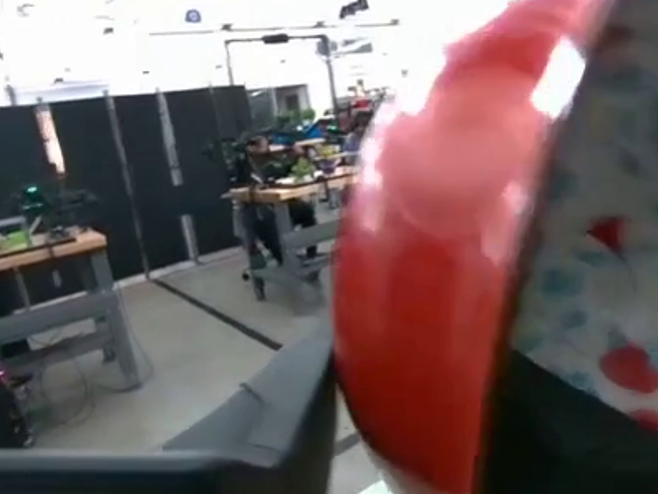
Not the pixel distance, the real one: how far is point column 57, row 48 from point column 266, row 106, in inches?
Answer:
around 71.2 in
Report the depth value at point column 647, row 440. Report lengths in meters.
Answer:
around 0.060 m
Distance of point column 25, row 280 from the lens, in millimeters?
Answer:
around 3003 mm
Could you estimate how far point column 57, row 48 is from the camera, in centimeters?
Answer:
around 451.0 cm
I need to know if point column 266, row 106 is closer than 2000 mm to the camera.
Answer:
no
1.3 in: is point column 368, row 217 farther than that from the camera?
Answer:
yes
